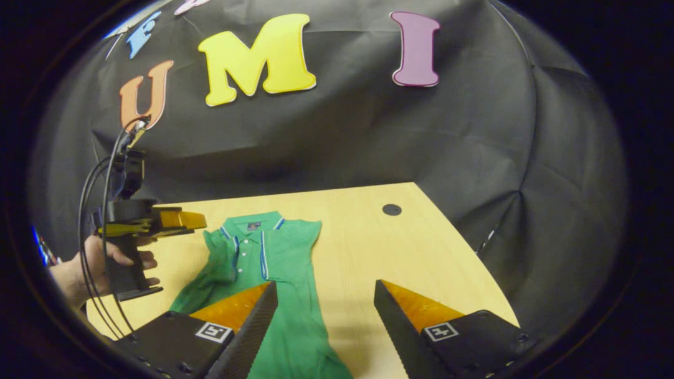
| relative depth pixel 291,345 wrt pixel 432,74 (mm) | -243 |
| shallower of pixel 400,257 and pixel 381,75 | pixel 400,257 |
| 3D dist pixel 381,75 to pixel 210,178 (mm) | 659 |
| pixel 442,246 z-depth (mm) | 392 |
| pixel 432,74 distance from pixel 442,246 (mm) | 539 |
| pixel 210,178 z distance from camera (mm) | 595 |
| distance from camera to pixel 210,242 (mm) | 377 |
